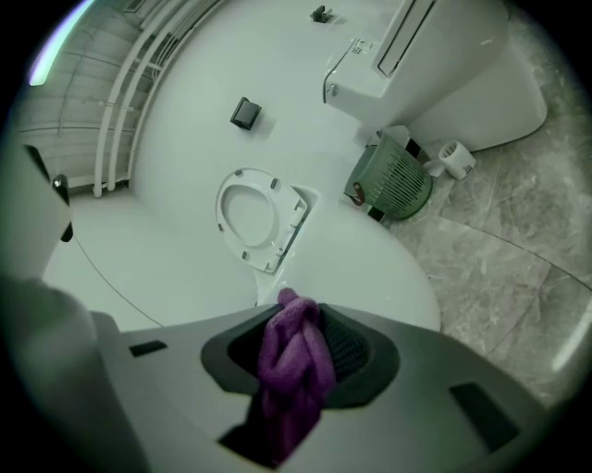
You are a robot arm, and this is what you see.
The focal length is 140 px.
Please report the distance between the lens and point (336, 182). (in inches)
About 30.5 inches
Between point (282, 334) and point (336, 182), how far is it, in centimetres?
About 82.3 centimetres
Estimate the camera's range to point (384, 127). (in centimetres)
About 45.3 centimetres
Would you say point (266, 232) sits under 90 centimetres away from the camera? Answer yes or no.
Yes
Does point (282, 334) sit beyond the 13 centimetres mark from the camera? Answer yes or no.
No
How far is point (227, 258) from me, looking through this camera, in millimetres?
About 1069 millimetres
